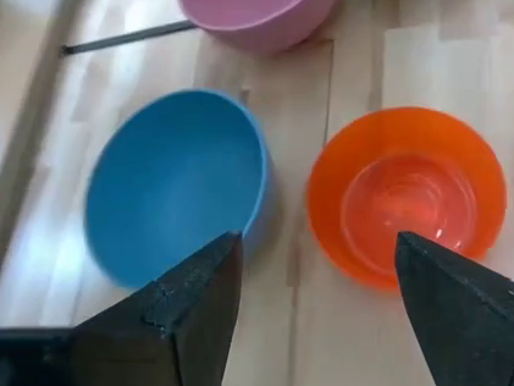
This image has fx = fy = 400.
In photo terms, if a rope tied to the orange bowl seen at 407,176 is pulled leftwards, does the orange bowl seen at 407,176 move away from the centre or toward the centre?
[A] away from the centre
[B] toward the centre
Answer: B
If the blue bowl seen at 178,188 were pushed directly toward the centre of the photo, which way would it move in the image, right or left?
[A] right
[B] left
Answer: A
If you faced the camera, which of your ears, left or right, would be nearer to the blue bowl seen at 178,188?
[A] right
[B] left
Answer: A
